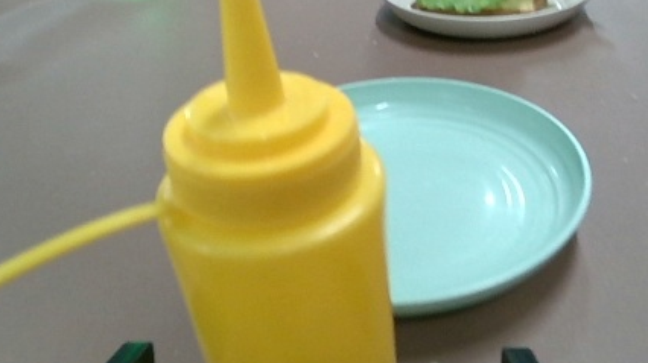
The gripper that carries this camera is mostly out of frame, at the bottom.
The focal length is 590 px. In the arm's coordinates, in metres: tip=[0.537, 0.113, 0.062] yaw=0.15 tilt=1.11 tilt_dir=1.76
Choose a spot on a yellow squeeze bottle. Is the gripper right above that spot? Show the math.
Yellow squeeze bottle: pixel (285, 280)
Going straight down, the gripper lands at: (333, 359)
Gap right in the image ≈ 0.001 m
Gap up in the image ≈ -0.029 m, after correcting for the viewing angle (in raw pixels, the point is above the landing spot)
Image right, in the arm's axes = (cos(yaw), sin(yaw)) = (cos(0.15), sin(0.15)) = (0.989, 0.149)
Image up, in the arm's axes = (-sin(yaw), cos(yaw)) = (-0.149, 0.989)
Move = gap right * image right + gap up * image up = 0.001 * (0.989, 0.149) + (-0.029) * (-0.149, 0.989) = (0.005, -0.029) m
Goal = tip + move = (0.537, 0.113) + (0.005, -0.029) = (0.542, 0.084) m
Length of the move = sqrt(0.005^2 + (-0.029)^2) = 0.029 m
Lined up (within 0.02 m)? 0.029 >= 0.02, so no
